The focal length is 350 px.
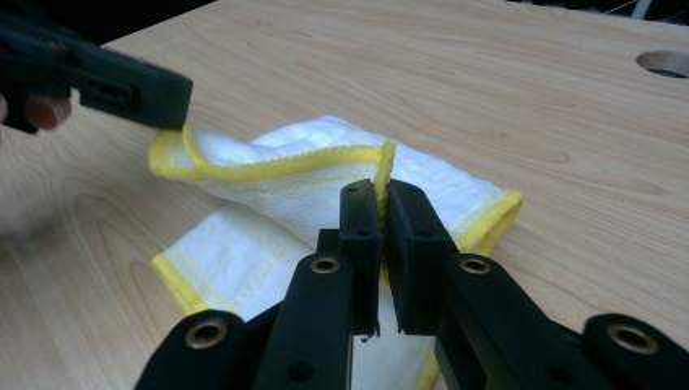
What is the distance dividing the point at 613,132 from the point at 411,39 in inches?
8.32

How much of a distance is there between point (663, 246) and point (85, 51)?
10.83 inches

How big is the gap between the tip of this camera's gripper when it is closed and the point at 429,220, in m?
0.035

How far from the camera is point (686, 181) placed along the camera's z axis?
7.97 inches

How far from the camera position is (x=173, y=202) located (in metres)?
0.232

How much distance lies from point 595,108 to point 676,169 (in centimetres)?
7.1

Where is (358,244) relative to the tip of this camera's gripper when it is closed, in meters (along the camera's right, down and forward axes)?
(-0.006, 0.004, -0.039)

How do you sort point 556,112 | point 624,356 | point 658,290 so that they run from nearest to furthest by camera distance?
1. point 624,356
2. point 658,290
3. point 556,112

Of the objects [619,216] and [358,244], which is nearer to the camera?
[358,244]

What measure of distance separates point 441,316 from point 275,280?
11.8 cm

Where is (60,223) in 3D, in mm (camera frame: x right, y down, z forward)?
(-184, 19, 228)

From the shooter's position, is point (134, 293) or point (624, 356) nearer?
point (624, 356)

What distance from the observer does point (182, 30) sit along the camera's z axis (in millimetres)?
464

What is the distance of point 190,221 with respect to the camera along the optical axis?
0.717 ft

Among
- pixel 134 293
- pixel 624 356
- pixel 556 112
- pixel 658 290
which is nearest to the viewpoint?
pixel 624 356

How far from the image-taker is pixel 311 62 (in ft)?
1.172

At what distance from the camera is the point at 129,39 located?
0.456 m

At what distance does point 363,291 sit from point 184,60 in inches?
15.80

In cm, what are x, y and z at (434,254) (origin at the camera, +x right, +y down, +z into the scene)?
(1.9, 1.2, 7.3)

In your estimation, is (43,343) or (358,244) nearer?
(358,244)

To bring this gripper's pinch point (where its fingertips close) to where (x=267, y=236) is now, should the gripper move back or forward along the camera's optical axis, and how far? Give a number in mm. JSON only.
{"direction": "forward", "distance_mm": 78}

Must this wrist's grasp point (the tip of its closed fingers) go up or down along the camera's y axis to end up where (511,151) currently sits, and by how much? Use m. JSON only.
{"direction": "up", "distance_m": 0.035}

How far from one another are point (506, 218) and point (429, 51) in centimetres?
24.6

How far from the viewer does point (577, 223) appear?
0.190m

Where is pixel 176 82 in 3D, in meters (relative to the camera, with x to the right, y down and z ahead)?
(-0.068, -0.046, 0.143)

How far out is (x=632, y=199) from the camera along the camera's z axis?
198mm

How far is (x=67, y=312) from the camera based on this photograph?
181 mm
